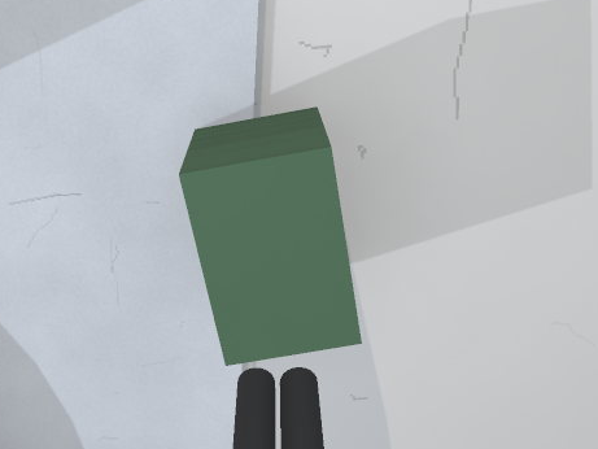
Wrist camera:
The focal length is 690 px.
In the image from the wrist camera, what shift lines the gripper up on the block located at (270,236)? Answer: Left: 1 mm / up: 7 mm
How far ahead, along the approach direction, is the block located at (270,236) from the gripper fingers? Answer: ~44 mm
